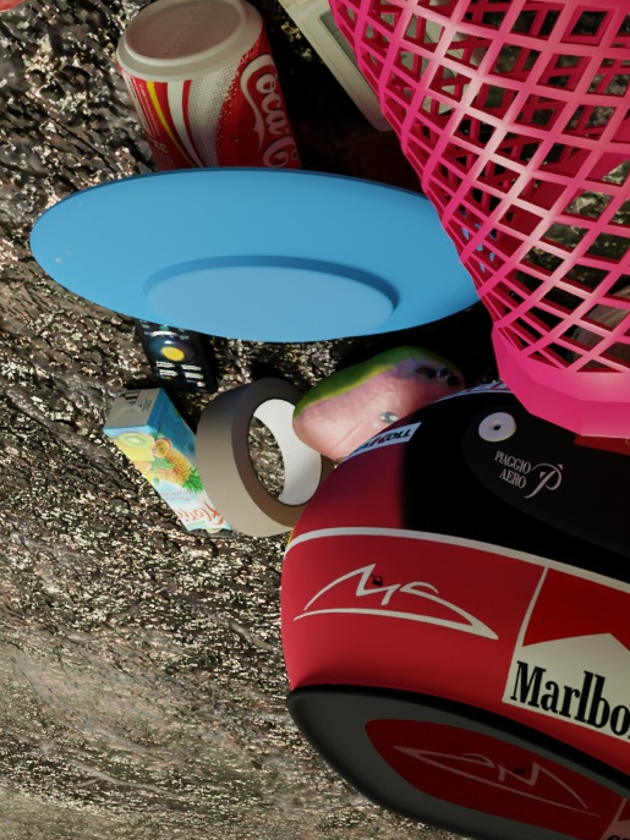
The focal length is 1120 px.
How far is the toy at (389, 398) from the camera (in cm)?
66.0
